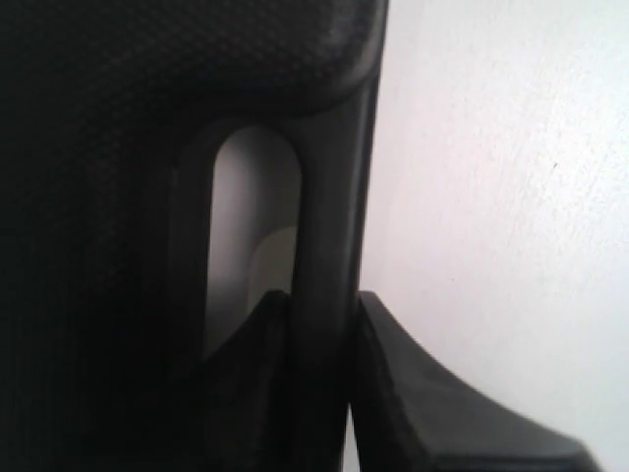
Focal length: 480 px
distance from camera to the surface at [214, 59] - 8 cm.
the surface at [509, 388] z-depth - 14 cm.
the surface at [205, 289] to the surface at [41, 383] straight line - 5 cm.
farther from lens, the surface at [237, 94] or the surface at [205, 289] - The surface at [205, 289].
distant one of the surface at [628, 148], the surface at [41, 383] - The surface at [628, 148].
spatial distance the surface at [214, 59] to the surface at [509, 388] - 12 cm.
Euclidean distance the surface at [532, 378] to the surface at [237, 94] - 11 cm.
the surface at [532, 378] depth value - 14 cm.
